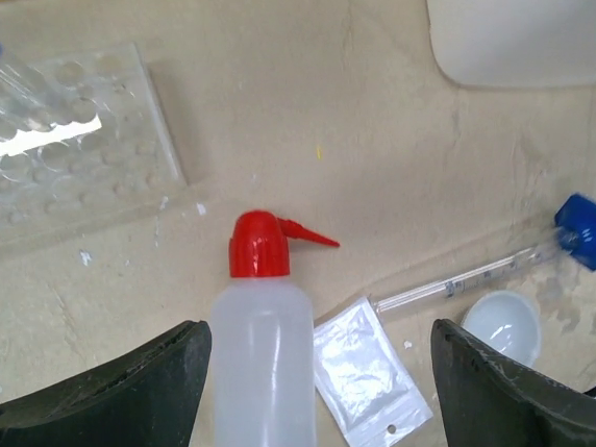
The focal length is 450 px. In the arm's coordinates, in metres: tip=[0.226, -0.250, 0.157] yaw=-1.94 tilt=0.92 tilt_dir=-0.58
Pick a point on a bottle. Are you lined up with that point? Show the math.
Bottle: pixel (263, 315)
Spot straight below the gripper: (279, 307)
Gap right in the image ≈ -0.009 m
Gap up in the image ≈ -0.005 m
Image right, in the arm's axes = (cos(yaw), sin(yaw)) = (cos(-1.94), sin(-1.94)) = (-0.361, -0.933)
Image up, in the arm's axes = (-sin(yaw), cos(yaw)) = (0.933, -0.361)
Move = gap right * image right + gap up * image up = -0.009 * (-0.361, -0.933) + (-0.005) * (0.933, -0.361) = (-0.001, 0.010) m
Goal = tip + move = (0.226, -0.250) + (-0.001, 0.010) = (0.225, -0.240) m
Distance to move = sqrt((-0.001)^2 + 0.010^2) = 0.010 m
Lined up (within 0.02 m)? 0.010 < 0.02, so yes
